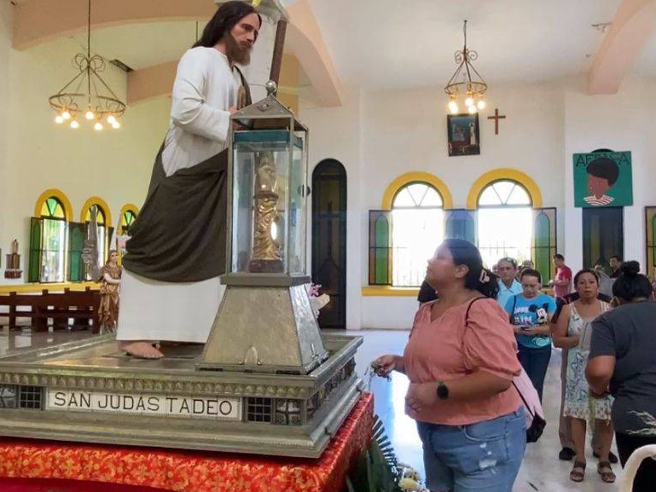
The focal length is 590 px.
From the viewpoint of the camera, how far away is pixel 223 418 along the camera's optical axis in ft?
5.21

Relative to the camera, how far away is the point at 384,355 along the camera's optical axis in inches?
86.8

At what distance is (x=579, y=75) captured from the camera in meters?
11.6

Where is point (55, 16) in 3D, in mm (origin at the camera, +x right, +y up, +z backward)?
(-4368, 3689, -9740)

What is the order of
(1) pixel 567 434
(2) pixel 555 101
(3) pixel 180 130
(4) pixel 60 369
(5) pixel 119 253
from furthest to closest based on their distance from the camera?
1. (2) pixel 555 101
2. (5) pixel 119 253
3. (1) pixel 567 434
4. (3) pixel 180 130
5. (4) pixel 60 369

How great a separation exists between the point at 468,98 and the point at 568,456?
7.12 m

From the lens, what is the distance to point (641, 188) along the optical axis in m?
11.3

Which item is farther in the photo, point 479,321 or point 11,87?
point 11,87

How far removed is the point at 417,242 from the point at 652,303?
10.0 metres

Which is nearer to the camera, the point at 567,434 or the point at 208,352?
the point at 208,352

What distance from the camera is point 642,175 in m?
11.3

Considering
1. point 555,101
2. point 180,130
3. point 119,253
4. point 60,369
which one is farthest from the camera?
point 555,101

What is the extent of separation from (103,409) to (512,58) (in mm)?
10711

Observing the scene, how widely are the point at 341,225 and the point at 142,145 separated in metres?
5.49

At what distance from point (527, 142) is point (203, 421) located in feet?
38.1

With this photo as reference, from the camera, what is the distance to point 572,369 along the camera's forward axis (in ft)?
12.7

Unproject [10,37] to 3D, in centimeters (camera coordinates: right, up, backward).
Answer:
(-522, 343, -1001)

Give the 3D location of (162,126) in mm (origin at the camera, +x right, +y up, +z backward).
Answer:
(-4280, 3095, -15580)

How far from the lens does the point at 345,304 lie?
486 inches

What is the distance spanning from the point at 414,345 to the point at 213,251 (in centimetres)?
78

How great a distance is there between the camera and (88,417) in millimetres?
1658

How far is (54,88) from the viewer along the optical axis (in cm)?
1115

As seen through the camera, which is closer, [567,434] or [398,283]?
[567,434]
